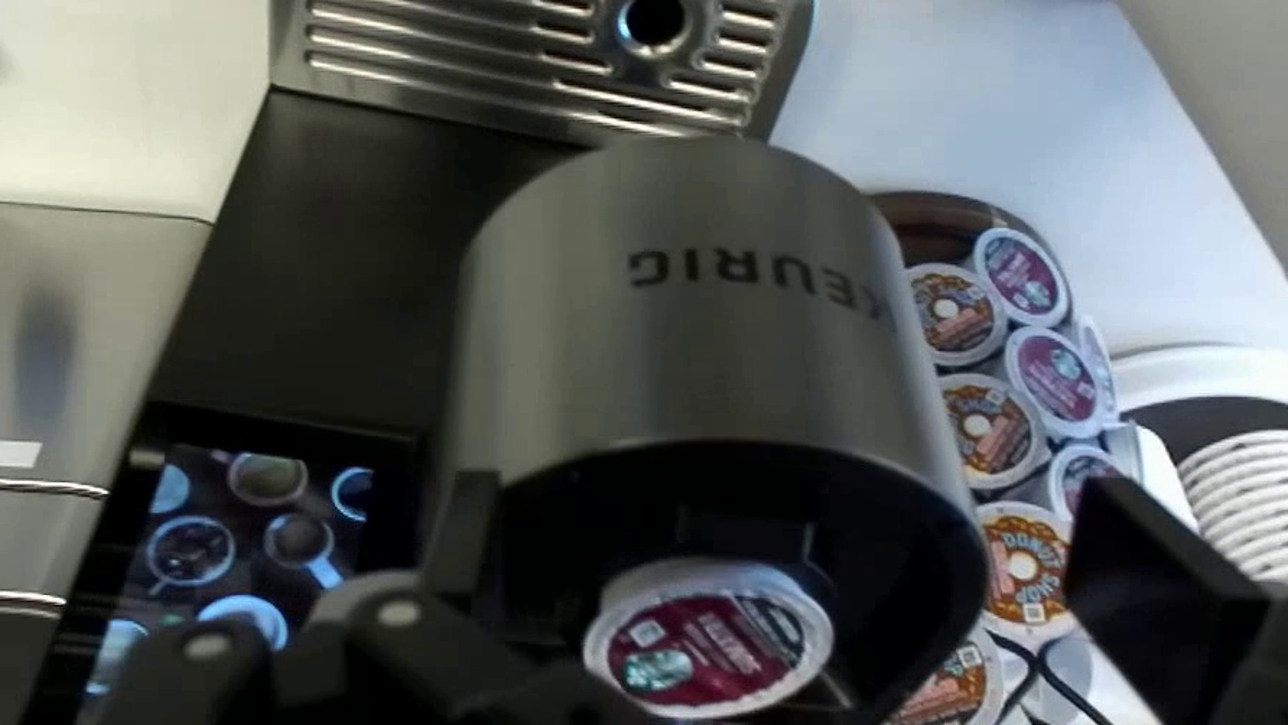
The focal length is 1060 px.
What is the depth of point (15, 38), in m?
0.44
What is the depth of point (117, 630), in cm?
26.2
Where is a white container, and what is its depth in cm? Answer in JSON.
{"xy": [711, 646], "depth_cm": 21.8}
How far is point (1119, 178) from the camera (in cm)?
50.2
